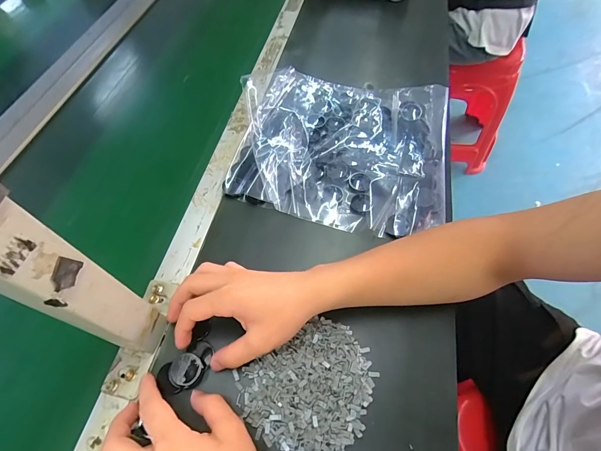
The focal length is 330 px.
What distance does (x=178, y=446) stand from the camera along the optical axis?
0.253 meters

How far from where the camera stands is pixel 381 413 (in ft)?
1.063

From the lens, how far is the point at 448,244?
339 mm

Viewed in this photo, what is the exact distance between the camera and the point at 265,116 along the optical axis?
50.9 cm

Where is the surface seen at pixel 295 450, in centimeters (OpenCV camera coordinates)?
(-0.4, 20.6, 30.7)

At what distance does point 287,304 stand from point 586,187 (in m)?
1.489

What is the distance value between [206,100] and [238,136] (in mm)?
1544

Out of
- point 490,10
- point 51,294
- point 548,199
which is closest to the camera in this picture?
point 51,294

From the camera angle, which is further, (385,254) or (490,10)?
(490,10)

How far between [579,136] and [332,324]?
1.545 metres

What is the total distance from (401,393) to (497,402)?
1.023ft

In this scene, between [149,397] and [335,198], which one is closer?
[149,397]

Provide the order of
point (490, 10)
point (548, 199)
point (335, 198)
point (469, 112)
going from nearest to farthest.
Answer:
point (335, 198), point (490, 10), point (548, 199), point (469, 112)

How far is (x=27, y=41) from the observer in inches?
64.72

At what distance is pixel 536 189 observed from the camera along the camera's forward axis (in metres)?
1.265

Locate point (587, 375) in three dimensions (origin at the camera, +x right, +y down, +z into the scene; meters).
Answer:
(0.363, 0.190, 0.423)

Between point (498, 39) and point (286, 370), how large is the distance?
3.375 feet

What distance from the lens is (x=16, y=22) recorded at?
1.558m

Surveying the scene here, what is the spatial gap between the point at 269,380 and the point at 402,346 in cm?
14.4

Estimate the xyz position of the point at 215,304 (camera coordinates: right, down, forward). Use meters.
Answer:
(-0.079, 0.073, 0.309)

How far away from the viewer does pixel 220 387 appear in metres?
0.337

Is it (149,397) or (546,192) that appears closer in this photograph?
(149,397)

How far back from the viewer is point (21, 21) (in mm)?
1571
